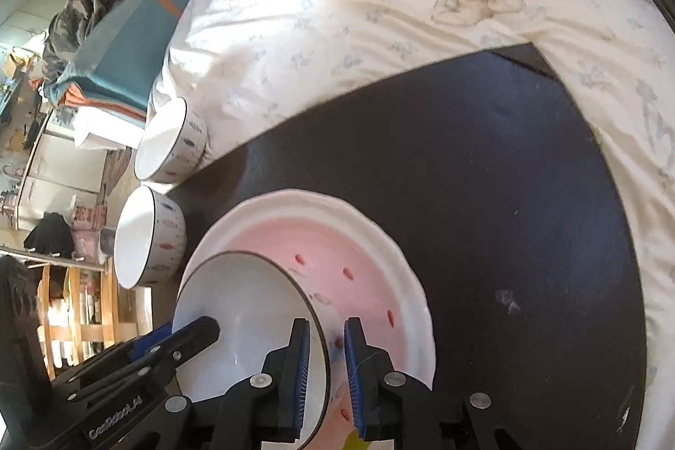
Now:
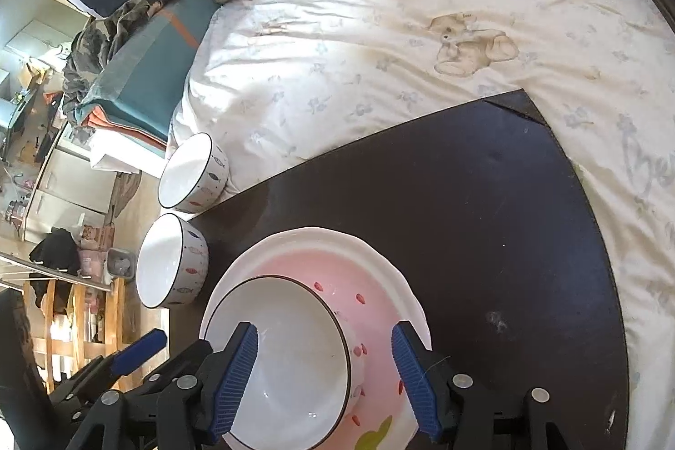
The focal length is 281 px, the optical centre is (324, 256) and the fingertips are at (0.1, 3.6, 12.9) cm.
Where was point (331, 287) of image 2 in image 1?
[313, 261]
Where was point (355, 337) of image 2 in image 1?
[340, 322]
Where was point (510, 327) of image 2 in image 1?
[523, 310]
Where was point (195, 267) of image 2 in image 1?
[170, 242]
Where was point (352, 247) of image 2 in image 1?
[337, 212]
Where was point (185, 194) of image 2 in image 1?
[159, 164]
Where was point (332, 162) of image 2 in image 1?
[317, 118]
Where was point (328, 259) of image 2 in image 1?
[309, 228]
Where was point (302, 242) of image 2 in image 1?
[279, 209]
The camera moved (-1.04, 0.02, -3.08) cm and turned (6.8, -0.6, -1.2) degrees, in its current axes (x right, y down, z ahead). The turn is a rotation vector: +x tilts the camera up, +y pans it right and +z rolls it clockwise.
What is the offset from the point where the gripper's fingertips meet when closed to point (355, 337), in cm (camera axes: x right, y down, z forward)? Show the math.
In image 1: (340, 322)
Lens distortion: too large to triangulate
Depth by eye ≈ 20.1 cm
Right of the camera ≈ 2.3 cm
Down from the camera ≈ 6.0 cm
From the fingertips = (right, down, depth) - fingertips = (2.3, 6.0, 20.1) - (0.1, 3.6, 12.9) = (2.2, 2.4, 7.2) cm
Would the fingertips close on that exact spot? no
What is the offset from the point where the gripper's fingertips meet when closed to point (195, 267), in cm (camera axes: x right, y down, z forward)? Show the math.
In image 1: (170, 242)
Lens distortion: too large to triangulate
Depth by eye ≈ 27.7 cm
Right of the camera ≈ -13.8 cm
Down from the camera ≈ 1.2 cm
From the fingertips = (right, down, depth) - fingertips = (-13.8, 1.2, 27.7) - (0.1, 3.6, 12.9) = (-13.9, -2.4, 14.8) cm
Would the fingertips close on that exact spot? no
